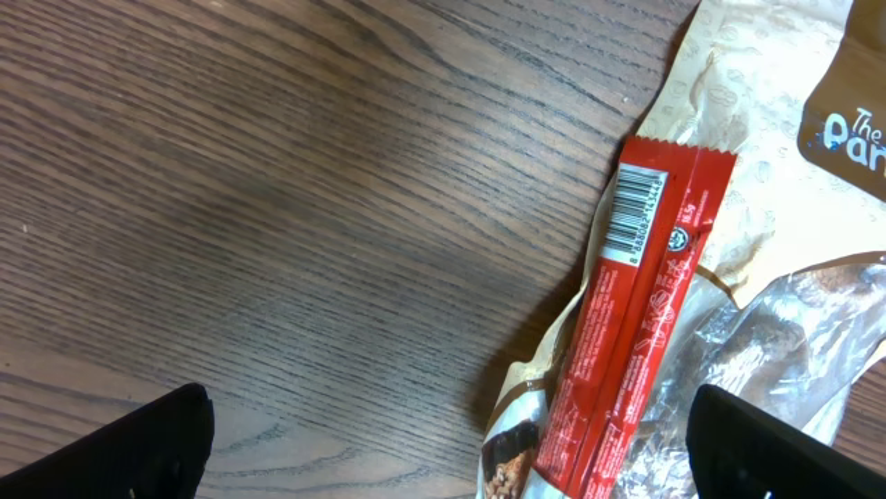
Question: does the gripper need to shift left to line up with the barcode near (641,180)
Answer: no

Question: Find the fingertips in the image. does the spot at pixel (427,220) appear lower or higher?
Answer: higher

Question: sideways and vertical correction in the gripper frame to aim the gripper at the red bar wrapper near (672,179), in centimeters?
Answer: right 7.4 centimeters, then up 2.9 centimeters

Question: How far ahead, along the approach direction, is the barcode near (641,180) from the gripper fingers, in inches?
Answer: 2.9 inches

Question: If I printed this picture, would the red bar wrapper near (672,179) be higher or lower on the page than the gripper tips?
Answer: higher

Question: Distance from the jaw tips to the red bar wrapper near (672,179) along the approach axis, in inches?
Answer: 2.7 inches

